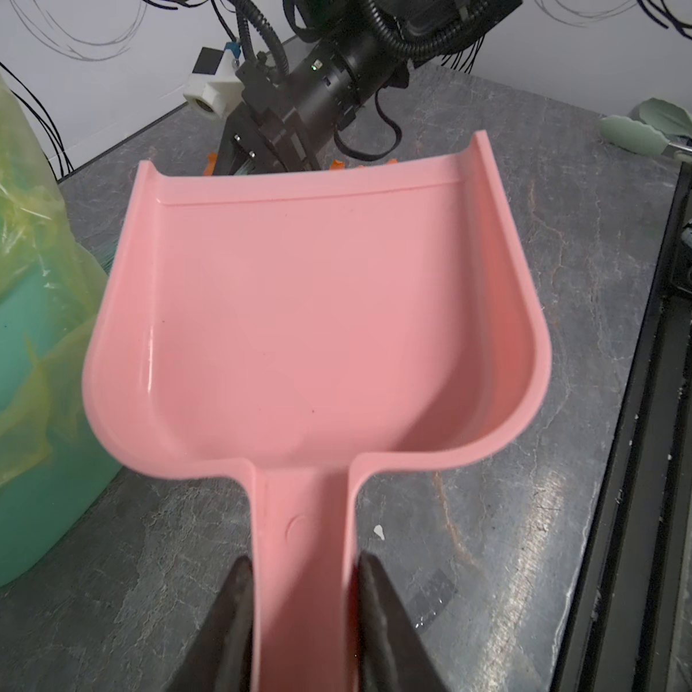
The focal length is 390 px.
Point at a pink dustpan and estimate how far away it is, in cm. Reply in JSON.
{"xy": [322, 342], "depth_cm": 14.2}
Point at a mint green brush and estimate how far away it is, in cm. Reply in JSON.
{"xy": [633, 135], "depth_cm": 56.2}
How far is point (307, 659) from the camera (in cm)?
6.4
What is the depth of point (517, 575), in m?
0.29
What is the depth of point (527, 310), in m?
0.11
